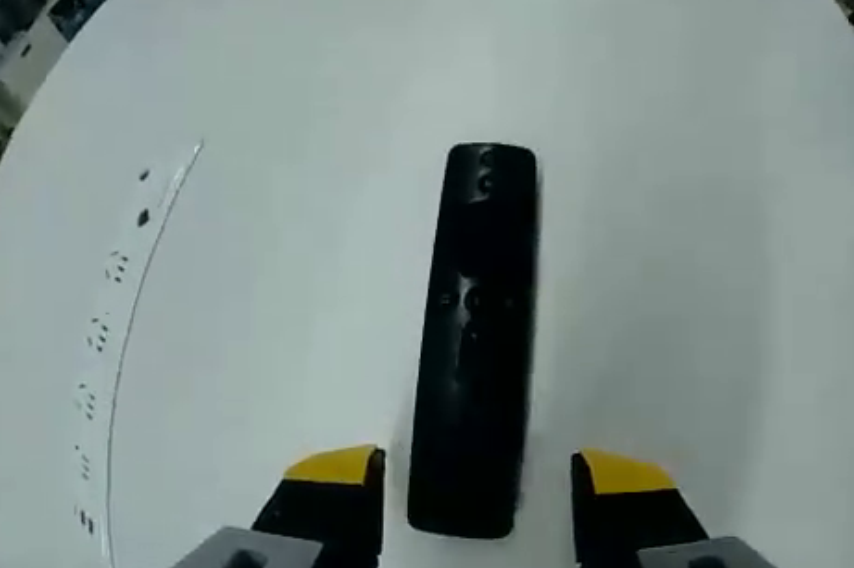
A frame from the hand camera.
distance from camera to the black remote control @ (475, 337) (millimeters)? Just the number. 128
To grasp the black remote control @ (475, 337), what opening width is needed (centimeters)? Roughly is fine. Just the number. 4
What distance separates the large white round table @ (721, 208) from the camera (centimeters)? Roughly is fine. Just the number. 17
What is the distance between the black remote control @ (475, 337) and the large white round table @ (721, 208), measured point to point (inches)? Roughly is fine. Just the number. 5
